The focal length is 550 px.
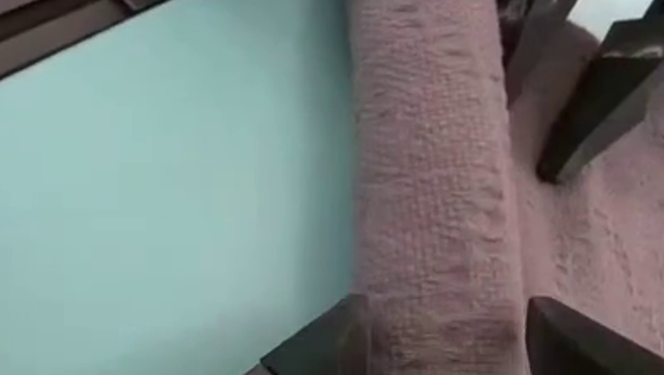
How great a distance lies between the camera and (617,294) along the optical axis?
0.571 feet

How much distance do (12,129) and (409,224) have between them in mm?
88

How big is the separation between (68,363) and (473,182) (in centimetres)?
9.1

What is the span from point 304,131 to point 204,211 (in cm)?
3.8

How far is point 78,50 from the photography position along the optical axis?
0.140 meters

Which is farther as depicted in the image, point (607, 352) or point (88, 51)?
point (88, 51)

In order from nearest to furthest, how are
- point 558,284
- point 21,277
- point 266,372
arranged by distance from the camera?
point 266,372
point 21,277
point 558,284

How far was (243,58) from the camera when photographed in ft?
0.523

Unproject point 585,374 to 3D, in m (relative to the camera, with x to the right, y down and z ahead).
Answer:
(0.036, 0.026, 0.073)

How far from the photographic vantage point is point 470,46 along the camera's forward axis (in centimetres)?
13.9

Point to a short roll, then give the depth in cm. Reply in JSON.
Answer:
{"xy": [426, 173], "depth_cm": 12.7}

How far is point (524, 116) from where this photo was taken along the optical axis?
0.188 m

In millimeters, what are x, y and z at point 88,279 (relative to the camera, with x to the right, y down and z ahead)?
(-49, 19, 117)

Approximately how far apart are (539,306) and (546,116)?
11.5 centimetres

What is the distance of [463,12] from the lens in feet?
0.467

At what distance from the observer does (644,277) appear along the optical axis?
0.602ft

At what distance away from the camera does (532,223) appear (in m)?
0.171

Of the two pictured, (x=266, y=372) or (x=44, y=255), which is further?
(x=44, y=255)
